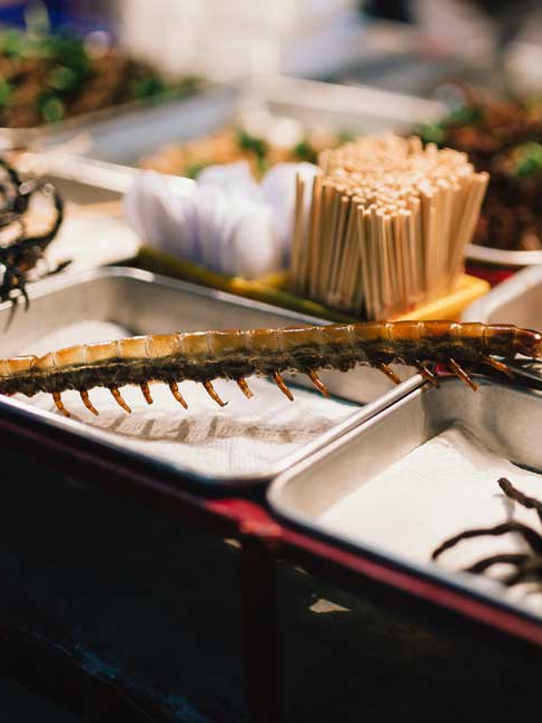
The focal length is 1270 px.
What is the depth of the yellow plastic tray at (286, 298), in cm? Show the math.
Opposite edges: (131, 263), (487, 292)
Real span ≈ 15.8 cm
Span in the image = √((487 − 131)² + (292 − 263)²) = 357 px
Depth = focal length × real span ÷ span in the image = 1270 × 15.8 ÷ 357 = 56.2 cm
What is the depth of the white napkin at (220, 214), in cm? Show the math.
Opposite edges: (127, 221), (294, 217)
Real span ≈ 7.5 cm
Span in the image = √((294 − 127)² + (221 − 217)²) = 167 px
Depth = focal length × real span ÷ span in the image = 1270 × 7.5 ÷ 167 = 57.0 cm
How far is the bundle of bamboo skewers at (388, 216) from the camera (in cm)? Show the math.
Opposite edges: (293, 211), (480, 211)
Real span ≈ 7.9 cm
Span in the image = 480 − 293 = 187 px
Depth = focal length × real span ÷ span in the image = 1270 × 7.9 ÷ 187 = 53.7 cm
